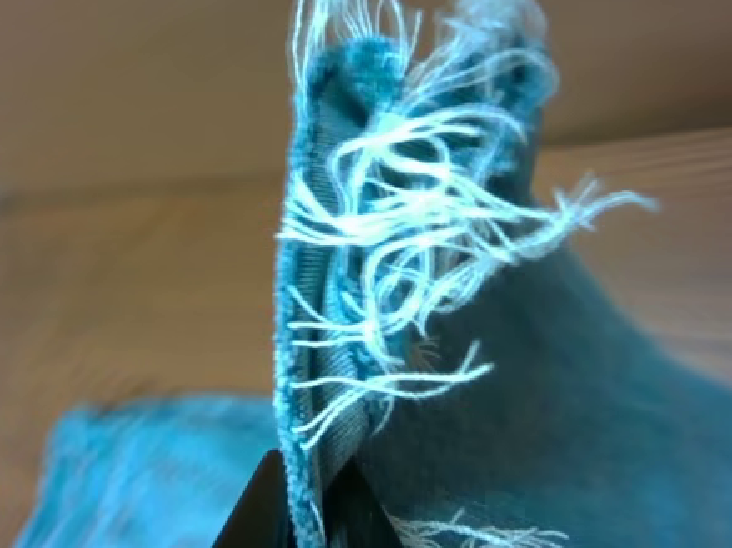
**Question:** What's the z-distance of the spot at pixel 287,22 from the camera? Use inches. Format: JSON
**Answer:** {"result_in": 15.4}

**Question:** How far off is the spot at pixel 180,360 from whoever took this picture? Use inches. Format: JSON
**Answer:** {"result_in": 21.3}

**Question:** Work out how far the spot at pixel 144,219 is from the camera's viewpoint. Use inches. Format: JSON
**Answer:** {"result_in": 27.0}

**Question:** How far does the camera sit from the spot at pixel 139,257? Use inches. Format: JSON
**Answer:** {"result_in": 25.6}

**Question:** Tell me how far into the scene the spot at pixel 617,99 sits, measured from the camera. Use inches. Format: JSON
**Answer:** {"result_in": 16.3}

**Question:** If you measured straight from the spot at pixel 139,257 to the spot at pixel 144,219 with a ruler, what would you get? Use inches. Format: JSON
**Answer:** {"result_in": 2.5}

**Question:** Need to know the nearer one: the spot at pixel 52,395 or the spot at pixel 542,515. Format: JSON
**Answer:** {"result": "spot at pixel 542,515"}

